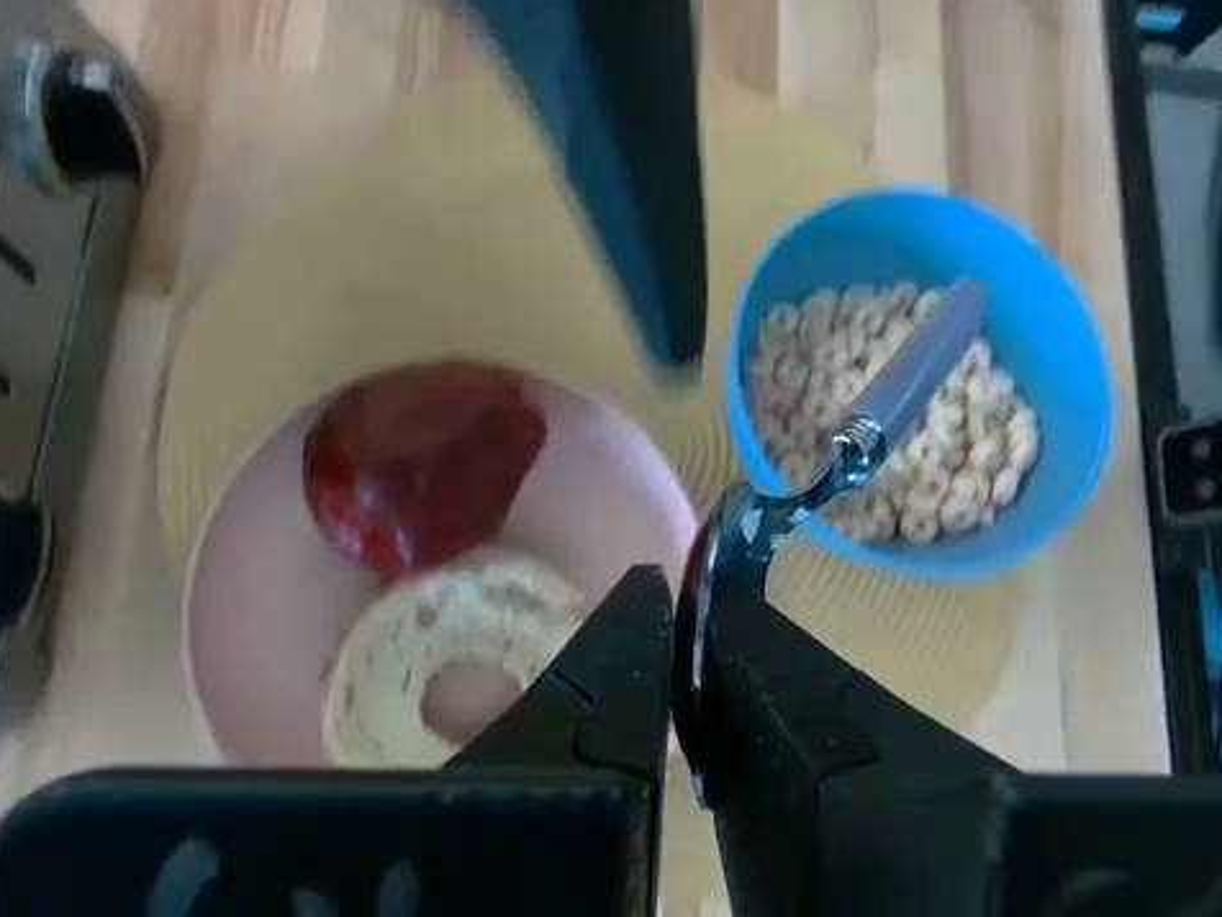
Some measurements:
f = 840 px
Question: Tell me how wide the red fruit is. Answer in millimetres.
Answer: The red fruit: about 88mm.

